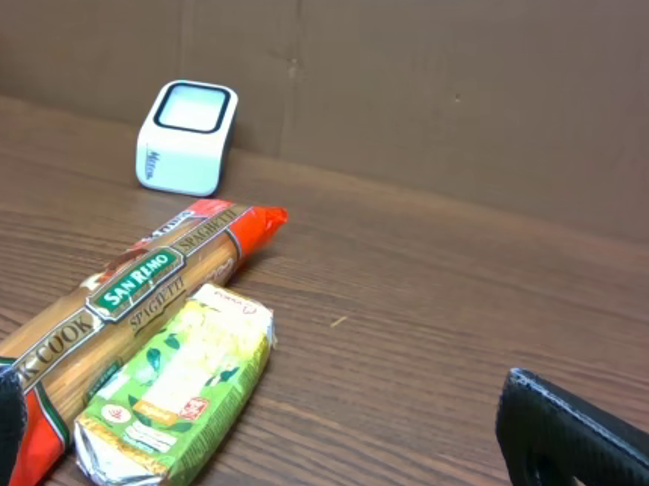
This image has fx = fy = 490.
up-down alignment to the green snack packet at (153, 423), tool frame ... Down by 12.4 centimetres
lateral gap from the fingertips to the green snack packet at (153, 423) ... Left by 5.3 centimetres
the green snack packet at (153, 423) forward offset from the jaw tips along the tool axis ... 10.6 centimetres
